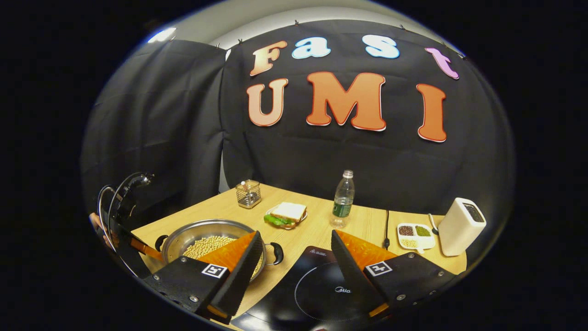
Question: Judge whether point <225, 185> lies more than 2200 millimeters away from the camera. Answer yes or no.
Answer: no

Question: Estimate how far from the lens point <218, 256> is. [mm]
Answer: 82 millimeters

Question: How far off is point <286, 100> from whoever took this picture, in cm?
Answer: 72.1 centimeters

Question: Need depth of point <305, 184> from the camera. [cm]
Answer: 79.9 centimeters

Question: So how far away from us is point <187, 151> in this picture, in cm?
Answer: 75.9 centimeters

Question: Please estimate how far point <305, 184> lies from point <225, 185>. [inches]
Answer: 24.2 inches

